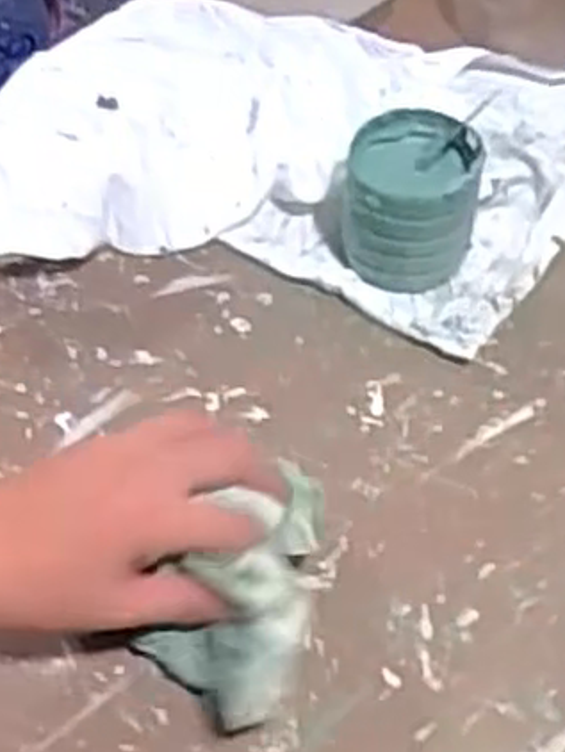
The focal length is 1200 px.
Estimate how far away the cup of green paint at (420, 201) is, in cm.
59.1
